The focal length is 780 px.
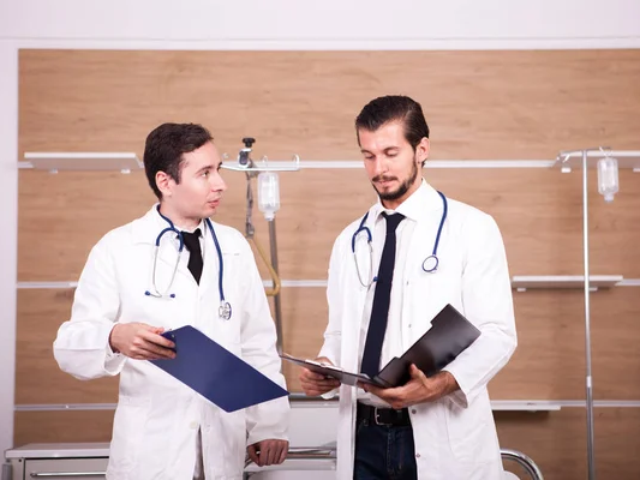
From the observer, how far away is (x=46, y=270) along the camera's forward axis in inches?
148

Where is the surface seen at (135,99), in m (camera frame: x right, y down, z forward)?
(-0.90, -0.69, 3.82)

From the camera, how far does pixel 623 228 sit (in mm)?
3747

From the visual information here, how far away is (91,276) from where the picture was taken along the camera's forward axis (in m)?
2.15

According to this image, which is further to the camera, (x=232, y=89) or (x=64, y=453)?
(x=232, y=89)

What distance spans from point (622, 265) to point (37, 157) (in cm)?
276

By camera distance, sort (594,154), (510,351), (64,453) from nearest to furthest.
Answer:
(510,351), (64,453), (594,154)

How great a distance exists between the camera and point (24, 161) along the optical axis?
3.78 meters

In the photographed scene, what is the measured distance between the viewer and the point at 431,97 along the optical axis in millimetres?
3812

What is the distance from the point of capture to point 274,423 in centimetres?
222

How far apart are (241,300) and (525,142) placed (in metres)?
2.04

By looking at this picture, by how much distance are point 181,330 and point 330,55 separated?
2377 mm

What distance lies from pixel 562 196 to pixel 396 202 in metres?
1.87

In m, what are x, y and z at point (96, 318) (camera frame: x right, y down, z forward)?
(-0.60, 0.21, 2.09)

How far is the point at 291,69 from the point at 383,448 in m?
2.34

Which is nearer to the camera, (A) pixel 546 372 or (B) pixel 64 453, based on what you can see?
(B) pixel 64 453

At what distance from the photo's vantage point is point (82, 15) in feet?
12.6

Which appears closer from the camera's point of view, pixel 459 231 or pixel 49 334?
pixel 459 231

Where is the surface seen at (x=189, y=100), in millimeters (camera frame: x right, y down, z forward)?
(-638, -683, 3817)

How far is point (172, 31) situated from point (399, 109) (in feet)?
6.72

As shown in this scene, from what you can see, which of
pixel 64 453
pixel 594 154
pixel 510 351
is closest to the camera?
pixel 510 351

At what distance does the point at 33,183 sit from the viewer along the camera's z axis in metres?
3.78

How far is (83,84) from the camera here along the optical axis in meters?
3.82
